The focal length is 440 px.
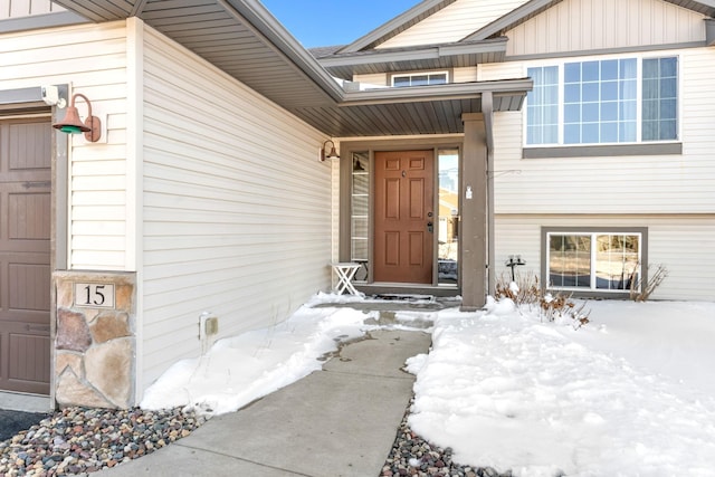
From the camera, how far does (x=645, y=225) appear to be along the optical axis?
646 centimetres

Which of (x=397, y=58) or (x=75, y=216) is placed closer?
(x=75, y=216)

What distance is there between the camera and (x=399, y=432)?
2479 mm

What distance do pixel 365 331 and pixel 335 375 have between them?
4.20ft

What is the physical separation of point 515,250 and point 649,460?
200 inches

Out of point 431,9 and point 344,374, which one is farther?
point 431,9

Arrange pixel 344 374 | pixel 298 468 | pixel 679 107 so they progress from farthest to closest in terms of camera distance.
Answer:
pixel 679 107
pixel 344 374
pixel 298 468

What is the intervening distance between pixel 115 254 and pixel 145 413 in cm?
103

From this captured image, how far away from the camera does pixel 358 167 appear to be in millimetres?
6664

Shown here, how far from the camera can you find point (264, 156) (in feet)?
15.2

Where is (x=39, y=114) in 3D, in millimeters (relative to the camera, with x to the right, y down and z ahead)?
(-2272, -887, 3146)

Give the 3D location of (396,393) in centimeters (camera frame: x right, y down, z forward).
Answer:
(27, 107, 303)

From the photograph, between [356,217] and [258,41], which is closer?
[258,41]

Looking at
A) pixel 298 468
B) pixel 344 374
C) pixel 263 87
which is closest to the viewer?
pixel 298 468

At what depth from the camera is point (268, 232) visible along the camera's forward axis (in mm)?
4742

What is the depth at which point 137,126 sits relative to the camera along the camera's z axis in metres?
2.86

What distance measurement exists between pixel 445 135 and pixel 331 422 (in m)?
4.57

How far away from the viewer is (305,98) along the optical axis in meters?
4.58

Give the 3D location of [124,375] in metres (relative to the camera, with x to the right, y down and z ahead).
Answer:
(-1.49, 0.88, 2.82)

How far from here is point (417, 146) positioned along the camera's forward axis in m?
6.27

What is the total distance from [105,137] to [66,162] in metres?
0.34

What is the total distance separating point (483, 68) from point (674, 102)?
2.69 metres

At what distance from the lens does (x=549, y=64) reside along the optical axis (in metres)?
6.55
